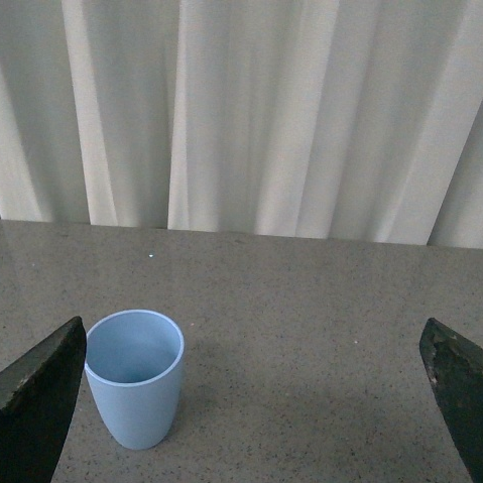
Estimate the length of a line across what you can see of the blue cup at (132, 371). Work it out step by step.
True size ~ 11.5 cm
Edges: (128, 447), (137, 310)
Size in the image = sqrt((137 - 128)**2 + (447 - 310)**2) = 137 px
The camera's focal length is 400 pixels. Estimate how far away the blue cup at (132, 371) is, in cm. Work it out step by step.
Distance from the camera = focal length * true size / size in the image = 400 * 11.5 / 137 = 33.6 cm
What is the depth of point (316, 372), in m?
0.424
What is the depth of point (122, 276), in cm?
56.0
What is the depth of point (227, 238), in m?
0.659
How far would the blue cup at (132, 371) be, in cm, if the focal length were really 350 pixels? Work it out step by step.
Distance from the camera = focal length * true size / size in the image = 350 * 11.5 / 137 = 29.4 cm
